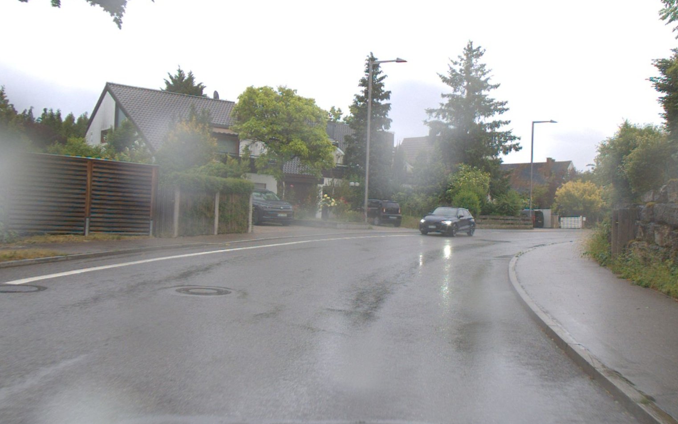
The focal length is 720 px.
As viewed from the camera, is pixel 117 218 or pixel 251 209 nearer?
pixel 117 218

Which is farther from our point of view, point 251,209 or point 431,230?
point 431,230

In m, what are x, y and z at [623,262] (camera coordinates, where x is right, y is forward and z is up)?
(5.88, 14.81, -0.99)

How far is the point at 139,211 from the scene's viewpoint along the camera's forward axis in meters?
21.2

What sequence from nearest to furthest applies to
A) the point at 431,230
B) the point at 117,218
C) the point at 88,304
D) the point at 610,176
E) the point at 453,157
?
the point at 88,304, the point at 610,176, the point at 117,218, the point at 431,230, the point at 453,157

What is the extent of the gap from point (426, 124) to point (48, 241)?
141 ft

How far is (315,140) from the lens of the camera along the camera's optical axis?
38029 mm

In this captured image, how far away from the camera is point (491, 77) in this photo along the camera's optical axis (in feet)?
186

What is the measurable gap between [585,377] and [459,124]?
5378 cm

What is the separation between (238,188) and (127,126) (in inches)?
453

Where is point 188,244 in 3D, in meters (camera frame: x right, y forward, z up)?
(-4.21, 20.11, -0.86)

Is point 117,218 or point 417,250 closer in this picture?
point 117,218

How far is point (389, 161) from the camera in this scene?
49917 mm

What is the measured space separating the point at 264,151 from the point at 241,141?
1729 mm

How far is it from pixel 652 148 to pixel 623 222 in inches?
87.9

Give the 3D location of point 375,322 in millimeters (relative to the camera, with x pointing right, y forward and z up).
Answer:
(453, 8866, -1294)

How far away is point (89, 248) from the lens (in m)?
16.5

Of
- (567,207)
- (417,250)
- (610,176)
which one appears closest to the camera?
(610,176)

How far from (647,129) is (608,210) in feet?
23.6

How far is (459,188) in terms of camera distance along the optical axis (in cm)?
5200

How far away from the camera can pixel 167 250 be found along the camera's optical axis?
59.8 feet

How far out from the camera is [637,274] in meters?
13.9

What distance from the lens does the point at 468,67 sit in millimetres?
58391
